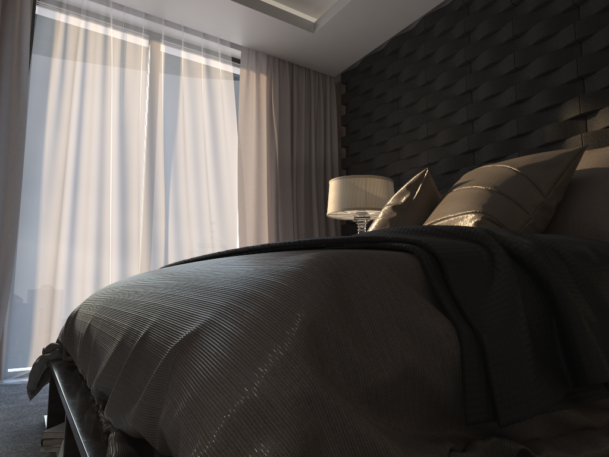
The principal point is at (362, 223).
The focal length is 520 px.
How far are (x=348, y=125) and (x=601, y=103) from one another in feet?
8.14

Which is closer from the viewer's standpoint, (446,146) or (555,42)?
(555,42)

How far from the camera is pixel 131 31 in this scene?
3.69 meters

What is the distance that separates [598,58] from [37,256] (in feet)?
11.0

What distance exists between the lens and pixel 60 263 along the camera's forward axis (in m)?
3.30

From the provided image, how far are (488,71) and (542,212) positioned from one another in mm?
1725

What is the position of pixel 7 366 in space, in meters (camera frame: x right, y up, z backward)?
(-2.07, -0.83, -3.05)

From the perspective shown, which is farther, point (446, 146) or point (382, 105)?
point (382, 105)

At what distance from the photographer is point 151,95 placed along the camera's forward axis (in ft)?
12.3

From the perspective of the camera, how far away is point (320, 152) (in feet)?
15.4

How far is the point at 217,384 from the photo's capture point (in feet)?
1.71

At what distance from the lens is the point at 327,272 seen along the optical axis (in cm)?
63

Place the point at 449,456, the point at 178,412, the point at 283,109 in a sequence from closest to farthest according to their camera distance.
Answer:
the point at 178,412 < the point at 449,456 < the point at 283,109

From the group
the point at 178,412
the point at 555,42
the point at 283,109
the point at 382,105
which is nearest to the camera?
the point at 178,412

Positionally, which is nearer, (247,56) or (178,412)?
(178,412)

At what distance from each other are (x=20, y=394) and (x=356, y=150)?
2902 mm

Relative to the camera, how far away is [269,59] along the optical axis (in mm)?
4441

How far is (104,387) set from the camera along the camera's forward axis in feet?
3.15

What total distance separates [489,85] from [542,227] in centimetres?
162

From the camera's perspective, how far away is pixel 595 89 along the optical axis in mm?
2632

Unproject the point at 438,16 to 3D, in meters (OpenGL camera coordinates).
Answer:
(0.54, 1.46, -3.70)

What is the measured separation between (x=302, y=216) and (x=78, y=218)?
1708mm

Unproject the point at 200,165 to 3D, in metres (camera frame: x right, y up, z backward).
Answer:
(-1.21, 0.44, -3.93)
